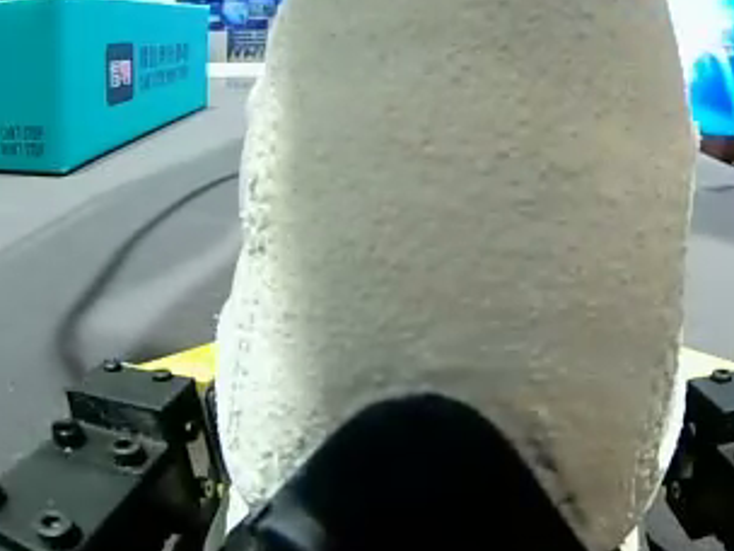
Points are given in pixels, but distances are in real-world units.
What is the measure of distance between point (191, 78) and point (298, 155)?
2.025 ft

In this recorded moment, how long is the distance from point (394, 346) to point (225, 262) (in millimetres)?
191

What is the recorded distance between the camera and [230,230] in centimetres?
27.7

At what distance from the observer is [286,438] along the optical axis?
0.071 meters

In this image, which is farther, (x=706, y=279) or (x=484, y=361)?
(x=706, y=279)

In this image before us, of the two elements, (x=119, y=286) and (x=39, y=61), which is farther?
(x=39, y=61)

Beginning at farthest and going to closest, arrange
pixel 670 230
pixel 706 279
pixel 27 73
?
pixel 27 73
pixel 706 279
pixel 670 230

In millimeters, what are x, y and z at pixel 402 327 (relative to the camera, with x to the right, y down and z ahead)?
(4, 7, 65)

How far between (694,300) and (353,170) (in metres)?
0.196

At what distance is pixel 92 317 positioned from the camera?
0.188 m

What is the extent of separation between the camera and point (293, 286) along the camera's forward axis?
71mm

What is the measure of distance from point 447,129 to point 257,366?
44 mm

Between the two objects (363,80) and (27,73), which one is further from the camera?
(27,73)

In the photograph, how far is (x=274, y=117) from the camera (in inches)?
2.82

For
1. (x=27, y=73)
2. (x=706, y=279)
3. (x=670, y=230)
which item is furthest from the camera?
(x=27, y=73)

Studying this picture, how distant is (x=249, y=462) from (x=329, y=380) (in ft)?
0.075

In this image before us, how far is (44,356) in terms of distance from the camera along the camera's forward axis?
16.0cm

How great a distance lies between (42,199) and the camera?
0.308m

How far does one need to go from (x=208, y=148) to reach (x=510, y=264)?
0.438 metres

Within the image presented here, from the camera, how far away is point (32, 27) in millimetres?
300

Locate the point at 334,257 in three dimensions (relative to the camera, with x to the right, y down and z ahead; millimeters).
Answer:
(-4, -2, 68)

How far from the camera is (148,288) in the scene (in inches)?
8.40

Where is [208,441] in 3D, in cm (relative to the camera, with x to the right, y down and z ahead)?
(-3.5, 3.7, 10.4)
